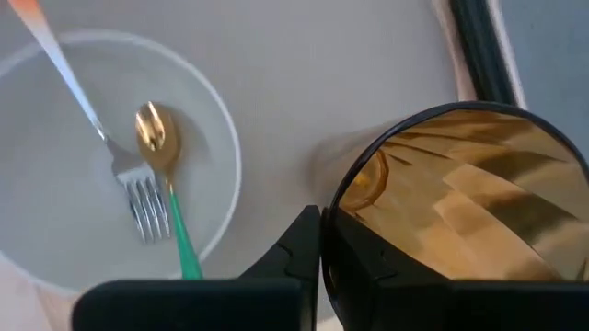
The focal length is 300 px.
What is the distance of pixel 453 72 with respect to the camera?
0.845 feet

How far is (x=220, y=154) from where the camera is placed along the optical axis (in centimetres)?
23.6

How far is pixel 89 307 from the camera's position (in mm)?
37

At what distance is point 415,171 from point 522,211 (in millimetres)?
47

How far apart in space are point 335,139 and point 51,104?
8.11 inches

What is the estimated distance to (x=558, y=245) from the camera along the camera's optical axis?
0.111 meters

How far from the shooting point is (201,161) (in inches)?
9.23

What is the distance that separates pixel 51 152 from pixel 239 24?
0.557ft

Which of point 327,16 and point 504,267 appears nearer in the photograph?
point 504,267

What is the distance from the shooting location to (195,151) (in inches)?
9.21

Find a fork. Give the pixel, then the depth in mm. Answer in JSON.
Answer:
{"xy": [139, 207], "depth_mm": 223}

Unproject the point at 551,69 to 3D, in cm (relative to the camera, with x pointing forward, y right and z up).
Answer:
(28.1, 24.1, 9.1)

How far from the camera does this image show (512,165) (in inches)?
4.75

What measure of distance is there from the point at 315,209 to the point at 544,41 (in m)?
0.315

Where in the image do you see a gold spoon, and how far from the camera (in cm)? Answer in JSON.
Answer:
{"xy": [157, 138], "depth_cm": 22.5}

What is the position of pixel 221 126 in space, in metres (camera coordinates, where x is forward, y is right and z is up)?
(0.236, -0.058, 0.031)

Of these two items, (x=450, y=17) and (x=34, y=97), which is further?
(x=450, y=17)

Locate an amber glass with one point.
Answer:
(460, 202)

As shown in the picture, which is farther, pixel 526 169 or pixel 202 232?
pixel 202 232

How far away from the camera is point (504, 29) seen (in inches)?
9.80
